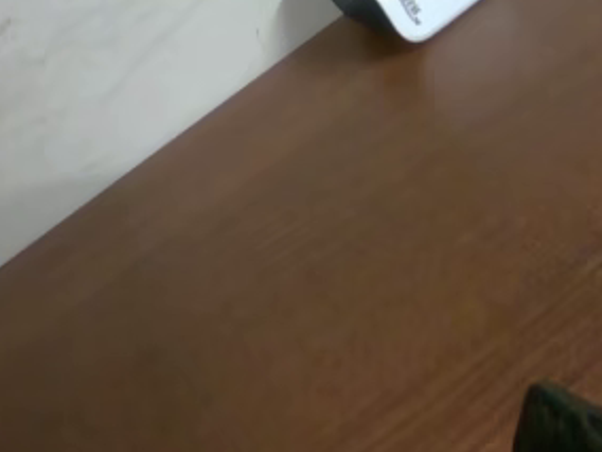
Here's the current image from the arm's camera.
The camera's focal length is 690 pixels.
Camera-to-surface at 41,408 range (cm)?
Maybe 43.2 cm.
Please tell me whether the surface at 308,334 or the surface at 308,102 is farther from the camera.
The surface at 308,102 lies farther out.
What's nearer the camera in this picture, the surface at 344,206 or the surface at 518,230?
The surface at 518,230 is nearer.
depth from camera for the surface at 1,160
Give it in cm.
Somewhere near 58.5 cm.
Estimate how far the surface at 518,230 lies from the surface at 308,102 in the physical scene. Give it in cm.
Best guess: 24.2 cm.
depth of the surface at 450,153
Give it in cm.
Roughly 41.1 cm.
